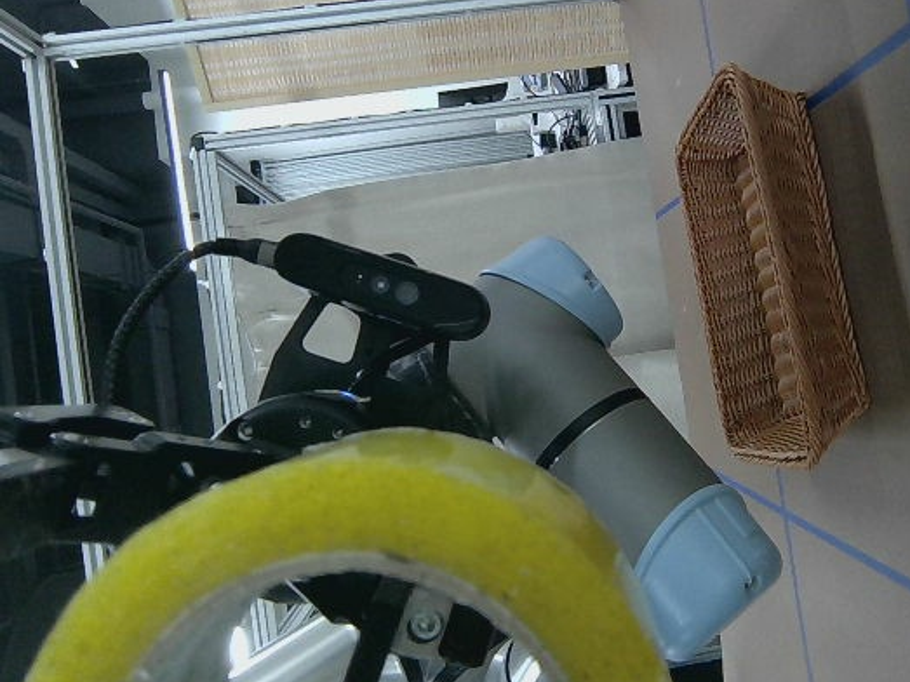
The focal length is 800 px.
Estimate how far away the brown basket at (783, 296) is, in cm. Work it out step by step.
Actual span ~ 32.9 cm
Edges: (723, 68), (807, 464)
Span in pixels = sqrt((807 - 723)**2 + (464 - 68)**2) = 405 px
Depth = focal length * actual span / span in pixels = 800 * 32.9 / 405 = 65.0 cm
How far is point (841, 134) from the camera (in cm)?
63.2
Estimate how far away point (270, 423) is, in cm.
31.5
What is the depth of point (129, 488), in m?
0.256
